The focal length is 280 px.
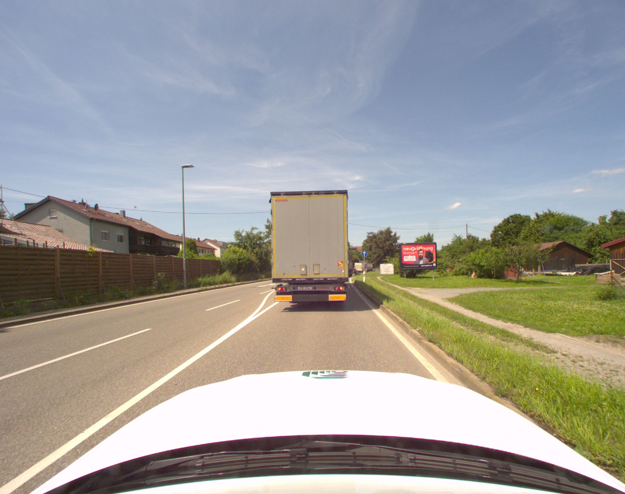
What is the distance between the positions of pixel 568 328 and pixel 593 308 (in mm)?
3469

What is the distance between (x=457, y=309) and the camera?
38.0 ft

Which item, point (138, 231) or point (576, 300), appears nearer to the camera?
point (576, 300)

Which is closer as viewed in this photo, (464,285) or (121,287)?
(121,287)

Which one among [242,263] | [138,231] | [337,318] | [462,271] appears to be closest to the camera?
[337,318]

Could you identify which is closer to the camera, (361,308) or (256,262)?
(361,308)

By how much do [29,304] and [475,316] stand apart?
14.7 metres

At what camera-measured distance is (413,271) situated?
35126 mm

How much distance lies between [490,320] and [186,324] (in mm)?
9603

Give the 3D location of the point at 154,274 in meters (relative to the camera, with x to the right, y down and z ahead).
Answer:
(-8.91, 1.58, 16.10)

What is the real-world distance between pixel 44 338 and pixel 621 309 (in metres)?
16.8

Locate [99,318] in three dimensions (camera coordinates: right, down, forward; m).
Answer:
(-6.51, 2.18, 8.67)

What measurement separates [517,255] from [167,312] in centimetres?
2834

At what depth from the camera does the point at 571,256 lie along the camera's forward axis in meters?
37.6

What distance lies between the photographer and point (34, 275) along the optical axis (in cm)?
969

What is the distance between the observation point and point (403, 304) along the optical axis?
8930mm

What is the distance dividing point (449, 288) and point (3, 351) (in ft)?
80.4

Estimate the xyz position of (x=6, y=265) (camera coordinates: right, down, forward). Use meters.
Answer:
(-9.40, 0.59, 8.91)

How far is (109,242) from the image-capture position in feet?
122

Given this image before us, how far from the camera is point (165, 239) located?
45340 mm

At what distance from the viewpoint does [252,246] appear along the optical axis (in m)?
34.1

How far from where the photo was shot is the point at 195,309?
10.2 meters

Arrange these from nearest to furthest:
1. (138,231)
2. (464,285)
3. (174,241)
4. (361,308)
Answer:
(361,308), (464,285), (138,231), (174,241)
